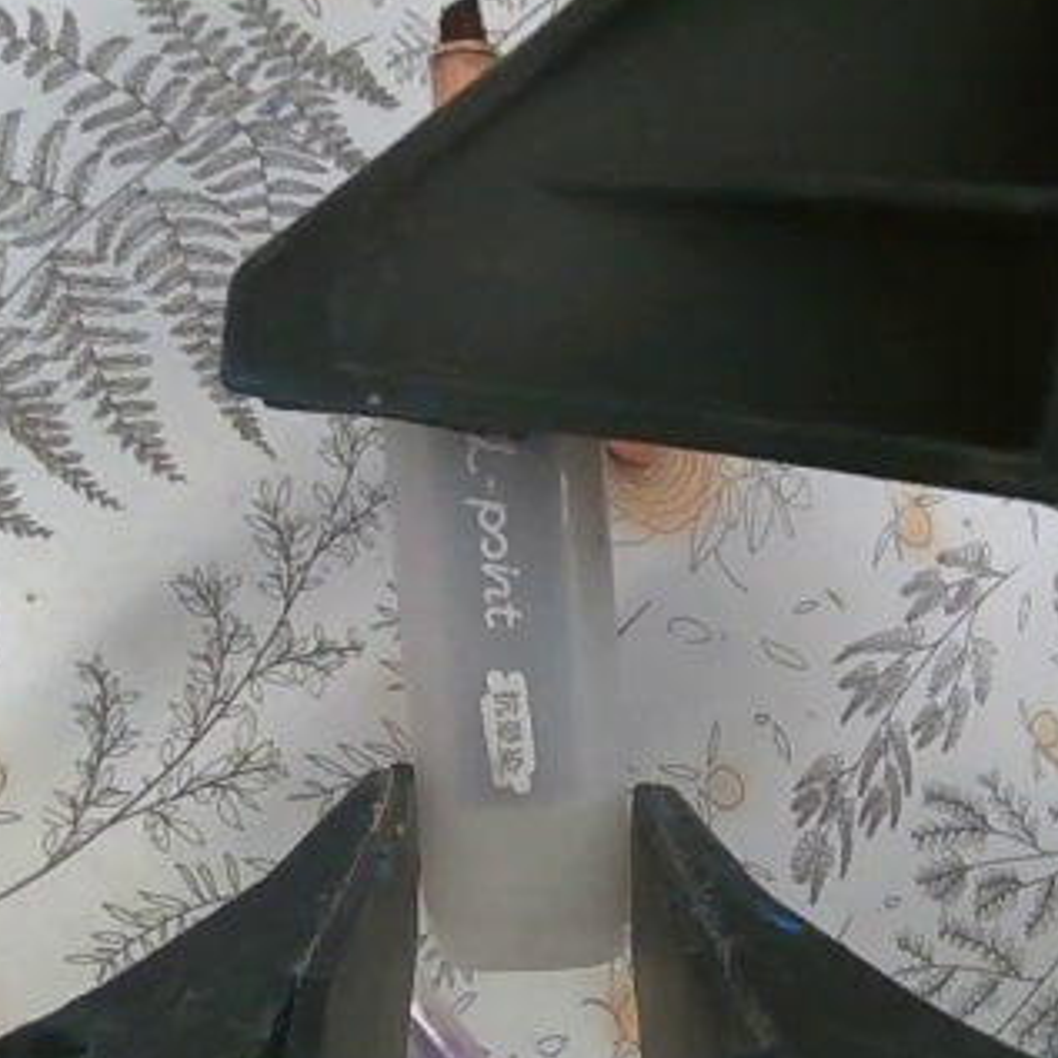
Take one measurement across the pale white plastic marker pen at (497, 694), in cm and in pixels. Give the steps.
Physical size ≈ 2.3 cm
Edges: (409, 702), (615, 685)
Size in pixels = √((615 − 409)² + (702 − 685)²) = 207 px
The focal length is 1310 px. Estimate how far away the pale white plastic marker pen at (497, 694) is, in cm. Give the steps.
Distance = focal length × physical size / size in pixels = 1310 × 2.3 / 207 = 14.6 cm
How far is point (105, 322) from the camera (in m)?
0.232
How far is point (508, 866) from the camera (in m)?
0.142
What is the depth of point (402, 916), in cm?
12.0
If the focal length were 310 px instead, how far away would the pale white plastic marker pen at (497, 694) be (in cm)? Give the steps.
Distance = focal length × physical size / size in pixels = 310 × 2.3 / 207 = 3.4 cm
